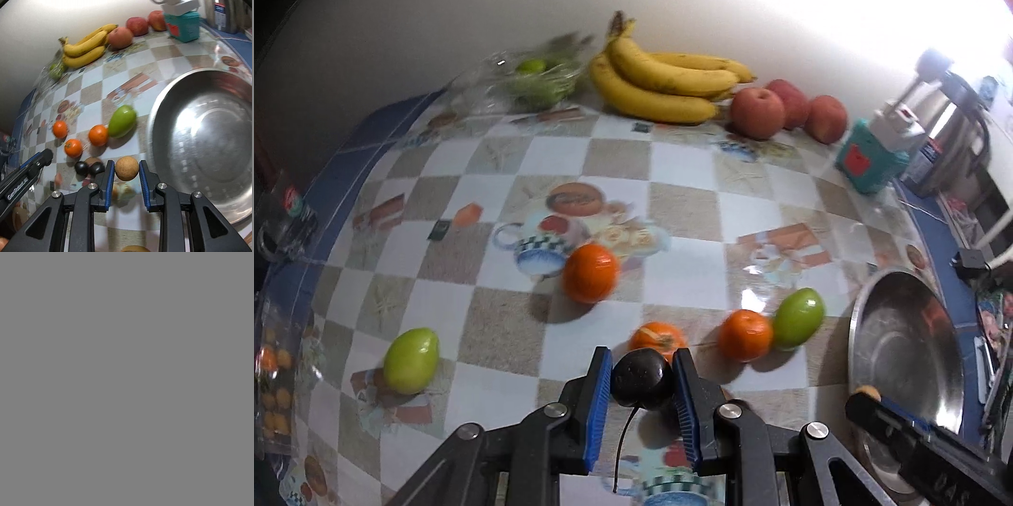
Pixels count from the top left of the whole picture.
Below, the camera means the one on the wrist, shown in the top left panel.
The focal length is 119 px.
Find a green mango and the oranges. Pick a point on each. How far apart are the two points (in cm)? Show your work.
Green mango: at (123, 124), depth ~ 17.2 cm
Oranges: at (98, 135), depth ~ 18.4 cm
Difference in the image plane ~ 4.3 cm
Depth difference = 18.4 - 17.2 = 1.2 cm
Straight-line distance = sqrt(difference in the image plane**2 + depth difference**2) = sqrt(4.3**2 + 1.2**2) = 4.5 cm
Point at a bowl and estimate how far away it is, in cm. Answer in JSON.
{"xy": [223, 136], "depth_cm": 13.5}
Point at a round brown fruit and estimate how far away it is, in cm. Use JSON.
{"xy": [127, 168], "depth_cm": 11.3}
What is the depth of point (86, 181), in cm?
19.8
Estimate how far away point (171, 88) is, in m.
0.156
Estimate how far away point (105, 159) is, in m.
0.199
